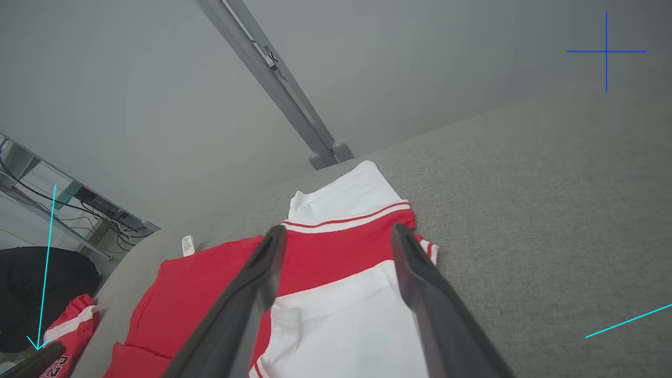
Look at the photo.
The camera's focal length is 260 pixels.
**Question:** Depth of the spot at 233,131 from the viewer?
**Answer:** 26.2 inches

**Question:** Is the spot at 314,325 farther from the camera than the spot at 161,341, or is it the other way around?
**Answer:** the spot at 161,341

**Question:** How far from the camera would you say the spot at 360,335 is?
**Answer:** 7.8 inches

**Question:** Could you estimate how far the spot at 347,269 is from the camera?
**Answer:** 9.9 inches

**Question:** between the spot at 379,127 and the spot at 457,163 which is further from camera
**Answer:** the spot at 379,127

